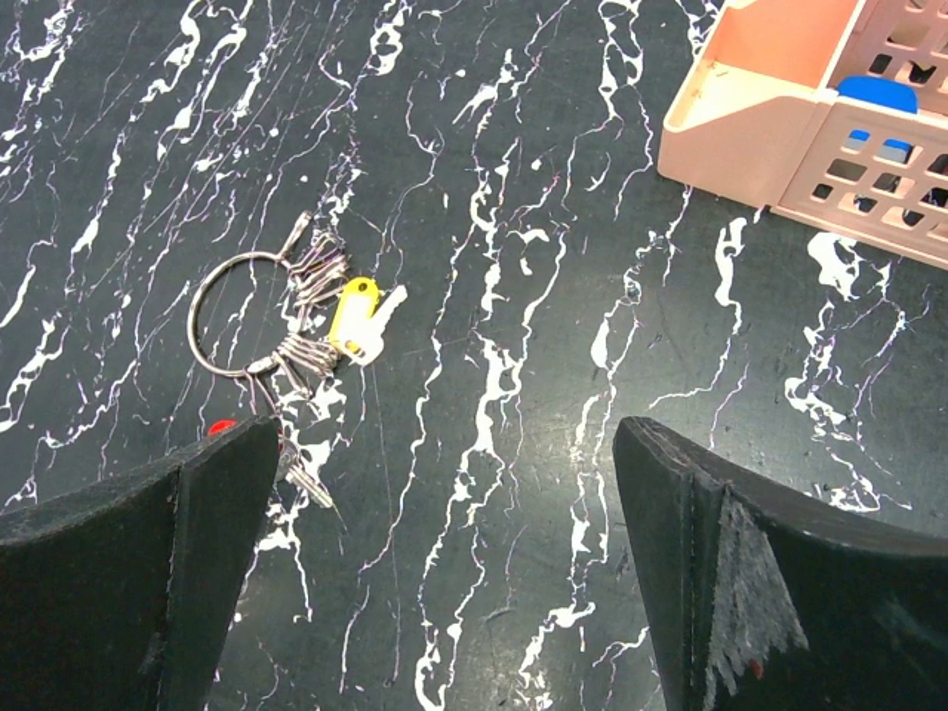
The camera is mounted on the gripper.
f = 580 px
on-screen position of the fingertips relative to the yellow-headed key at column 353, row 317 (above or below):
Below.
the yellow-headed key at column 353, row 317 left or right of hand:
Left.
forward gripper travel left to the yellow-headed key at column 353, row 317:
0.16 m.
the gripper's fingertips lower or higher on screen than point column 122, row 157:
Lower.
